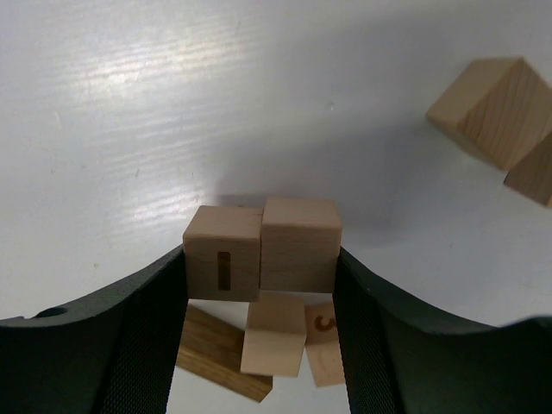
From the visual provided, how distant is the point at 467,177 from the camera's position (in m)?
0.159

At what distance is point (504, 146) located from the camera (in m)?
0.125

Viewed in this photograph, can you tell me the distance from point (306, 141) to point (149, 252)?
0.331ft

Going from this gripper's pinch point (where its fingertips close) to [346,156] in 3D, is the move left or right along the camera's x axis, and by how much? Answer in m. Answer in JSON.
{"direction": "right", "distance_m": 0.039}

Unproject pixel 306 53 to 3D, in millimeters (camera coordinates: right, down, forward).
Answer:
(13, -65, 141)

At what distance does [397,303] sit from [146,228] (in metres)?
0.134

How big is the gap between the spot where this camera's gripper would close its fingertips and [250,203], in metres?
0.028

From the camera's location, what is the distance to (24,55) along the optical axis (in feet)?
0.474

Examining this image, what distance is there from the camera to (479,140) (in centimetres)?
12.4

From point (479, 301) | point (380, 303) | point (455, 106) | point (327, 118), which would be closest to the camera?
point (380, 303)

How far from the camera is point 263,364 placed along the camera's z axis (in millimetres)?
170

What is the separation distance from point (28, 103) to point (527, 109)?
8.12 inches

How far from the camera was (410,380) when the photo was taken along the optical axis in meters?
0.061

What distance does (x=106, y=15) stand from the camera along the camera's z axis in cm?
13.8

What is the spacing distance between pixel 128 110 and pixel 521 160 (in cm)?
18.0

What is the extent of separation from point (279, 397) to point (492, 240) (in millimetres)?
160

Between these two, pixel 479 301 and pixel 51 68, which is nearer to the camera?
pixel 51 68

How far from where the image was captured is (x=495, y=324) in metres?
0.192

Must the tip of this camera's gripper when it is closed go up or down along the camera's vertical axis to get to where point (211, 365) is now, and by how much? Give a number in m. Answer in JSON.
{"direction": "down", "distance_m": 0.062}

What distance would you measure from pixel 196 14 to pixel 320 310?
0.155 meters

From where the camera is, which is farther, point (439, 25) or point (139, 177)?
point (139, 177)

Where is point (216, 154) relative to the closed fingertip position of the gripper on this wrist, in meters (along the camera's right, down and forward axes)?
(-0.021, -0.043, 0.009)

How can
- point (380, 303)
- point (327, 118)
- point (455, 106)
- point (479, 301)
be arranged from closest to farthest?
point (380, 303) → point (455, 106) → point (327, 118) → point (479, 301)

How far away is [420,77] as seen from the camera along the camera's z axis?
0.470ft

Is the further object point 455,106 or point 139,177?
point 139,177

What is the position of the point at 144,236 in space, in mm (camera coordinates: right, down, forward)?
(-68, 15, 177)

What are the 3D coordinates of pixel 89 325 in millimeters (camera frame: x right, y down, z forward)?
(-37, 23, 66)
